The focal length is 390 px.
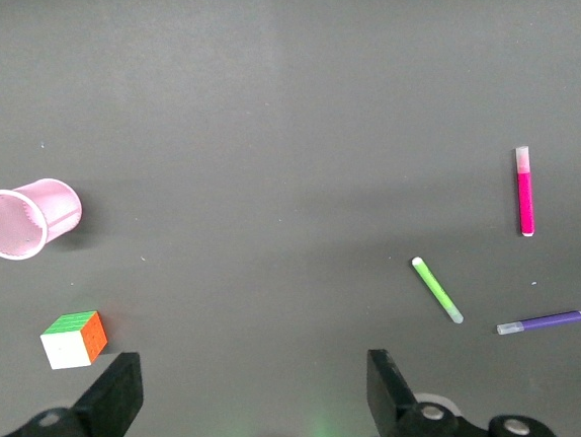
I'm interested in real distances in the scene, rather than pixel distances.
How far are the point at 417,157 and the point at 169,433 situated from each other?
2.044 feet

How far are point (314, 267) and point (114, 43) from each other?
410 mm

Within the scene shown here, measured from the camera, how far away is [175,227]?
0.575 m

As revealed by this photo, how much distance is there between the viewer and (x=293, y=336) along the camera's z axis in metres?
0.629

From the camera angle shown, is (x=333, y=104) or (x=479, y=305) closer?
(x=333, y=104)

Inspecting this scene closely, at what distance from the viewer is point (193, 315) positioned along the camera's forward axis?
0.616 m

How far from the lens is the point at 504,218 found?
1.906 feet

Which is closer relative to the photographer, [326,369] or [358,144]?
[358,144]

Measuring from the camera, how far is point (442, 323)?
0.627 meters

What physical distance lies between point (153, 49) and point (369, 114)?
29.7 centimetres

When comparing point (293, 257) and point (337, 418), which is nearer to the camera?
point (293, 257)

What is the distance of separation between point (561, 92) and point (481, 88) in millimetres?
108

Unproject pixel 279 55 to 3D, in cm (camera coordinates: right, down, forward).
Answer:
(-1.4, -21.1, 51.3)

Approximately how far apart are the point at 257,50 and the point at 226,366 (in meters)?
0.486

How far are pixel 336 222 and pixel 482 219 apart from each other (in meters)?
0.214

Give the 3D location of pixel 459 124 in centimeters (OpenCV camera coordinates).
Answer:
(23.0, -12.8, 54.2)

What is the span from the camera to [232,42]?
50.7 cm

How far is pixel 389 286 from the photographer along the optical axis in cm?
60.8

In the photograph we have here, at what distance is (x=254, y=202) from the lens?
56.6 centimetres

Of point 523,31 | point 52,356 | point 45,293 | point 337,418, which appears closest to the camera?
point 523,31

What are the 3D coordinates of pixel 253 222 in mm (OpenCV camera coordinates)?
(-54, 6, 575)

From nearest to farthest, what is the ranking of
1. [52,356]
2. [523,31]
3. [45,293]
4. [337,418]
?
[523,31] < [52,356] < [45,293] < [337,418]

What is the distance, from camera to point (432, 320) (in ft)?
2.052
